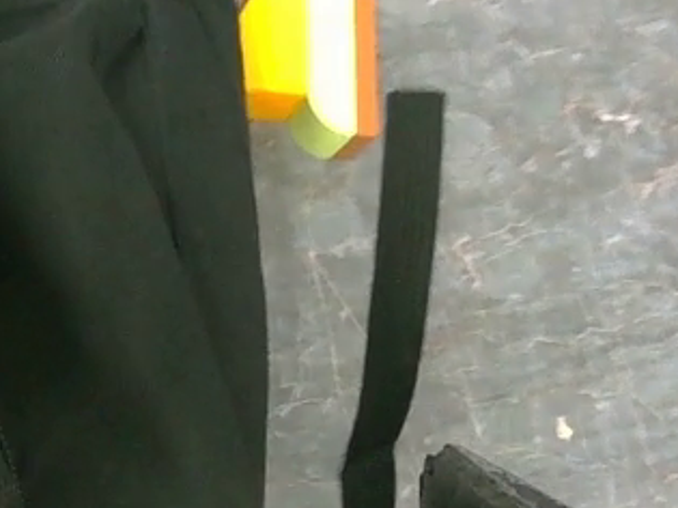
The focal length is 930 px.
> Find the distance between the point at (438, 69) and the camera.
about 44.6 cm
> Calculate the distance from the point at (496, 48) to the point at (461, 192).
about 7.2 cm
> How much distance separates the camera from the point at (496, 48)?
about 45.9 cm
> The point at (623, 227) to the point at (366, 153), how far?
about 12.7 cm
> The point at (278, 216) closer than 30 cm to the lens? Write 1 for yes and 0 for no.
0
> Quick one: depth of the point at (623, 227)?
about 46.2 cm
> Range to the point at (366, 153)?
about 42.3 cm
